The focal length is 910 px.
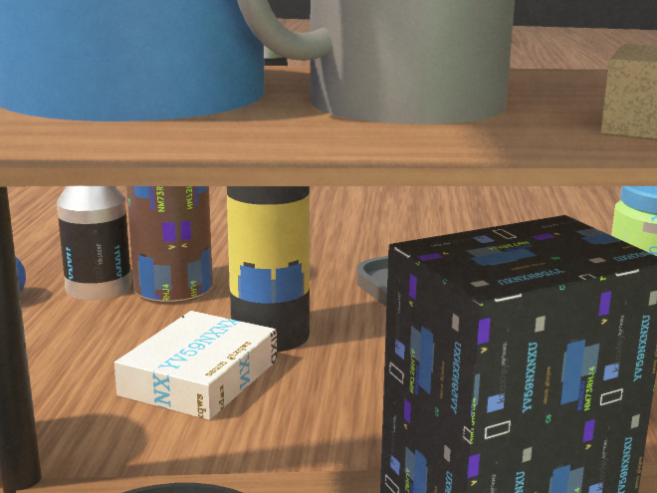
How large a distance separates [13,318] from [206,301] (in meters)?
0.293

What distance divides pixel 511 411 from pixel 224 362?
0.287 meters

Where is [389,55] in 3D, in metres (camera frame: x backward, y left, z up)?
(-0.323, -0.022, 0.068)

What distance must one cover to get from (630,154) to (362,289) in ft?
1.661

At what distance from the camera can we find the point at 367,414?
1.957ft

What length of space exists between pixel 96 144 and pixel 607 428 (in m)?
0.242

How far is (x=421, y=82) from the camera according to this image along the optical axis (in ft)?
1.067

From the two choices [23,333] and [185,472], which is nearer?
[23,333]

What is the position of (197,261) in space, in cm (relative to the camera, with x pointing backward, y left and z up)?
(-75.4, 10.7, -1.2)

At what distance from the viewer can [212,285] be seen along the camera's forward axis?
0.797 meters

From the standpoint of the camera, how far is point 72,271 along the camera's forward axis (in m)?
0.761

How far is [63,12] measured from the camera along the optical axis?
0.315 meters

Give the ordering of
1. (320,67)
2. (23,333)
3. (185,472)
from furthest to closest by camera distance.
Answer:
(185,472) > (23,333) > (320,67)

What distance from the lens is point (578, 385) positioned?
371 mm

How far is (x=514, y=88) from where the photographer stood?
40.0cm

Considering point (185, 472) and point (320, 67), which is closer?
point (320, 67)

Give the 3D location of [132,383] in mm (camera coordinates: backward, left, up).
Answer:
(-608, 129, -91)

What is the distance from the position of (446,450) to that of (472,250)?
84mm

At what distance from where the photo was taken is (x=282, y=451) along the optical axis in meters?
0.556

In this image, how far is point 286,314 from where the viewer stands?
0.671m

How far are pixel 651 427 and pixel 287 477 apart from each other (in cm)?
24.1

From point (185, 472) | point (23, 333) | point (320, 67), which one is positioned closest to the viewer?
point (320, 67)
